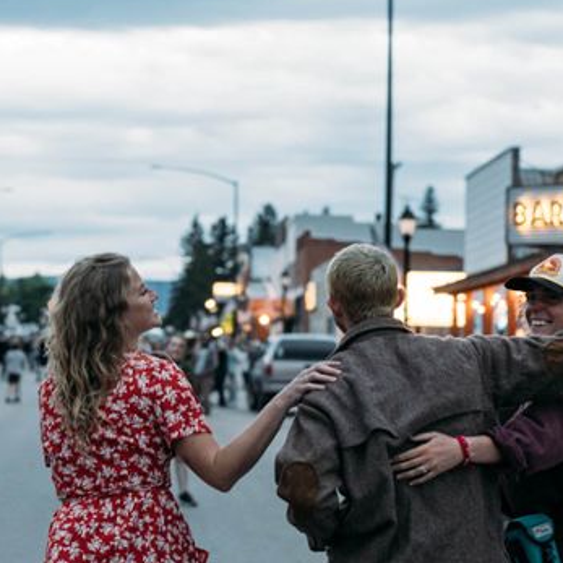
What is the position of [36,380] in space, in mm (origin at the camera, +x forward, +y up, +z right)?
(68030, -3621, -8977)

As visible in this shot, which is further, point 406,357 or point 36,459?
point 36,459

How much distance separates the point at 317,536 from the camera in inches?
179

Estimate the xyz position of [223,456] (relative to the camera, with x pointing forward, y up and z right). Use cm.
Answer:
(485, -46, -15)

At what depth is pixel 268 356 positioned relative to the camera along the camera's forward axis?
3908 cm

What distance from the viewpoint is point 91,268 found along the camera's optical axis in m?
4.92

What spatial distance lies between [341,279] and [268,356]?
34.4 metres

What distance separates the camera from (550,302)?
503cm

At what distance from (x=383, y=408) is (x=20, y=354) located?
41.4 metres

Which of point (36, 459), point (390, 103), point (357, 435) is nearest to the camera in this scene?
point (357, 435)

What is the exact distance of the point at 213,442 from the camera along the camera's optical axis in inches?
193

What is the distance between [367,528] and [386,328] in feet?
1.63

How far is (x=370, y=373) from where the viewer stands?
14.9 feet

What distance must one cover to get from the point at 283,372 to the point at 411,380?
33.5m

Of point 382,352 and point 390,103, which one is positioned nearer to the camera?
point 382,352

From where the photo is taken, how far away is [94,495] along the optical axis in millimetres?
4896

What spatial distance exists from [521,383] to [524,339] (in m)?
0.11

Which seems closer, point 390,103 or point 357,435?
point 357,435

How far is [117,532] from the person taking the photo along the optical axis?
15.9ft

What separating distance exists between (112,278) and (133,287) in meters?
0.06

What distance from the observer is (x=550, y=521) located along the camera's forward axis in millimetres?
4845

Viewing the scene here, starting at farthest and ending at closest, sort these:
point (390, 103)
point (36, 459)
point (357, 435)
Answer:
point (390, 103) > point (36, 459) > point (357, 435)

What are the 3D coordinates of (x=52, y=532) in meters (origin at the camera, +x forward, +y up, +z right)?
(4.90, -0.66, -0.60)
